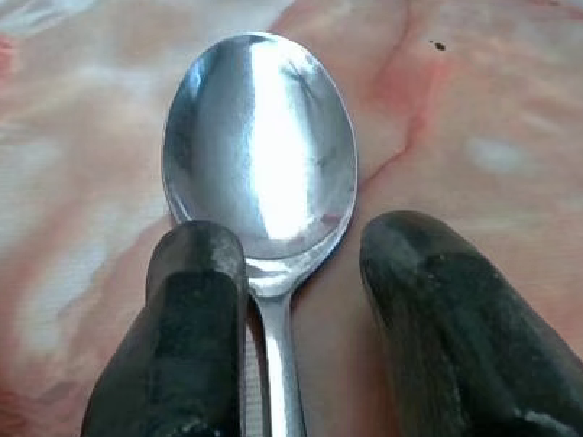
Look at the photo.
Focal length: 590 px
Q: From this vantage point, how far off is the steel spoon at (x=261, y=145) in inches? Roughly is fine.
A: 5 in
Q: Compute the depth of point (x=401, y=109) in camera coordinates. Answer in inches. Roughly is fine.
A: 6 in
Q: What is the distance between the camera and point (x=282, y=287) in inches? Roughly is fine.
A: 5 in
Q: Tell me the distance from the camera to point (x=524, y=58). Answer in inches. Roughly is fine.
A: 7 in
Q: Point (x=365, y=158) to the steel spoon at (x=261, y=145), how far in inches? Roughly is fine.
A: 1 in
